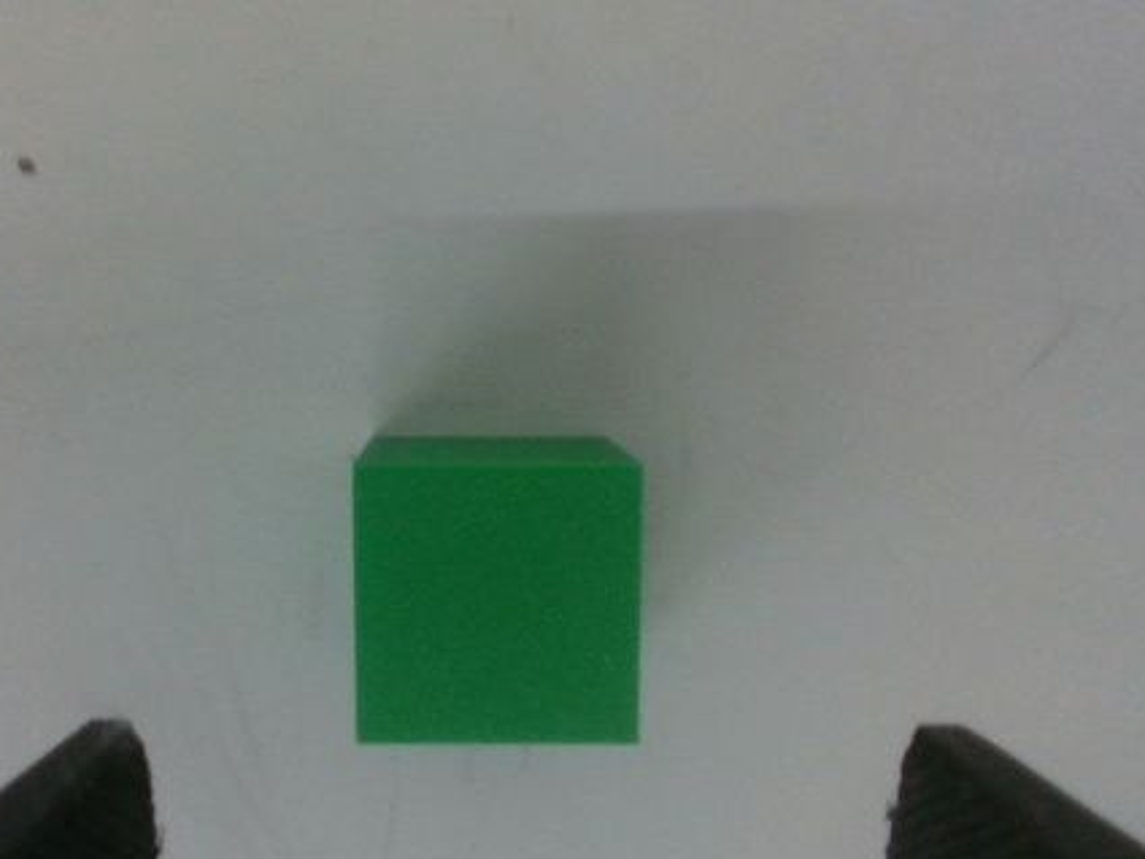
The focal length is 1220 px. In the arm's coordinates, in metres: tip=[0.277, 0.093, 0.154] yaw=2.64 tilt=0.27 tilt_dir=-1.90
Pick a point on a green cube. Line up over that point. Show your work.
Green cube: pixel (495, 592)
Where the gripper would land: (520, 631)
Offset right in the picture ≈ -0.004 m
Offset up in the picture ≈ 0.007 m
Picture right, in the arm's axes = (cos(yaw), sin(yaw)) = (cos(2.64), sin(2.64)) = (-0.877, 0.481)
Picture up, in the arm's axes = (-sin(yaw), cos(yaw)) = (-0.481, -0.877)
Move = offset right × picture right + offset up × picture up = -0.004 × (-0.877, 0.481) + 0.007 × (-0.481, -0.877) = (0.000, -0.008) m
New position = tip + move = (0.277, 0.093) + (0.000, -0.008) = (0.277, 0.085) m
Length of the move = √(0.000² + (-0.008)²) = 0.008 m
Lined up to begin with (within 0.02 m)? 0.008 < 0.02, so yes
